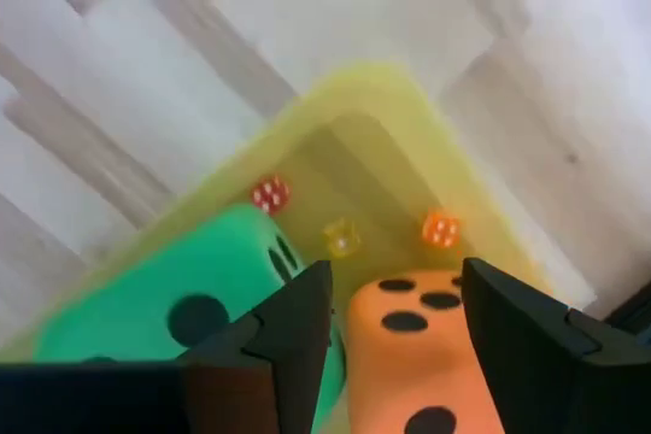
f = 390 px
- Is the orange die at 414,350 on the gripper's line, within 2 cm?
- no
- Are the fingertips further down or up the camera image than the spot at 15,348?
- In the camera image, the fingertips appear further up.
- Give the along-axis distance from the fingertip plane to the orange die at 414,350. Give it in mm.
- Looks like 11 mm.
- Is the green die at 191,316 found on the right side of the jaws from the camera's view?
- no
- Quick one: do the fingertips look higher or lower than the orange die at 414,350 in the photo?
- In the photo, the fingertips appear higher than the orange die at 414,350.
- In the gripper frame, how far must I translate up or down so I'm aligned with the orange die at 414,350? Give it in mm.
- Go 32 mm down.
